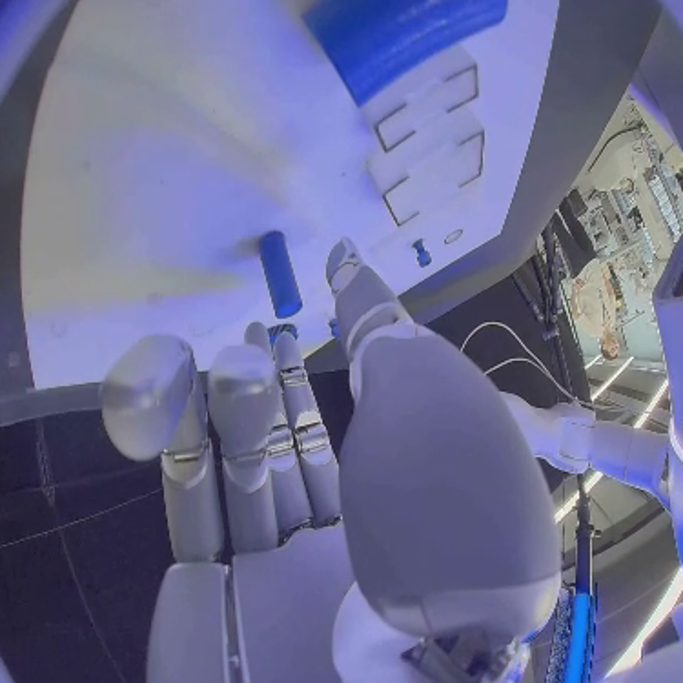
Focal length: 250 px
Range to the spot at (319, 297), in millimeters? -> The depth is 263 mm.
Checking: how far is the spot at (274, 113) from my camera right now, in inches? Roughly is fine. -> Close to 3 in.
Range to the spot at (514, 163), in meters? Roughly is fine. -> Estimated at 0.17 m.
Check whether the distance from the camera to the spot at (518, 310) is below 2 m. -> Yes
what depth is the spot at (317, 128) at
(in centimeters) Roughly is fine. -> The depth is 10 cm.
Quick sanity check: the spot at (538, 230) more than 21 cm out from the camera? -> Yes
